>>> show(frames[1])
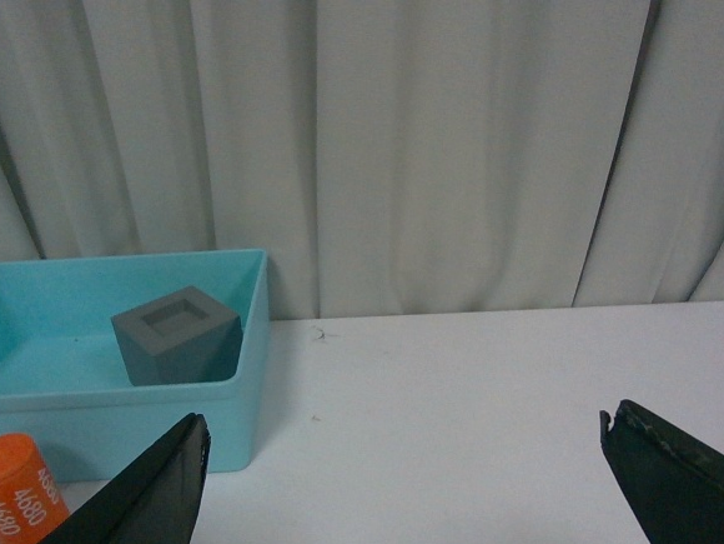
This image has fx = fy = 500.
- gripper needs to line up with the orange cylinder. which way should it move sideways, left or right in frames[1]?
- left
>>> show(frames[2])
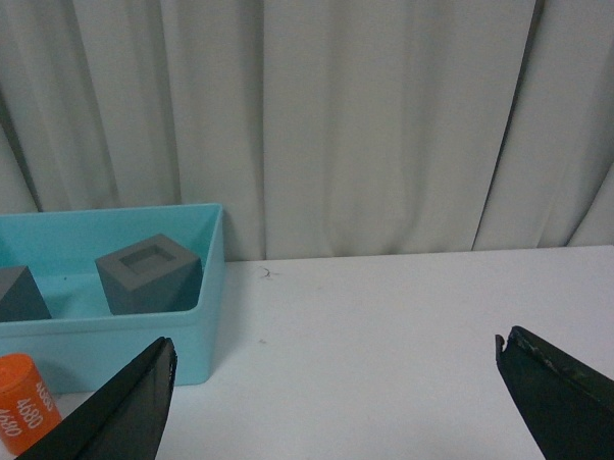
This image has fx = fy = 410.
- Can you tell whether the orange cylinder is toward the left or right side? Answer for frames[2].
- left
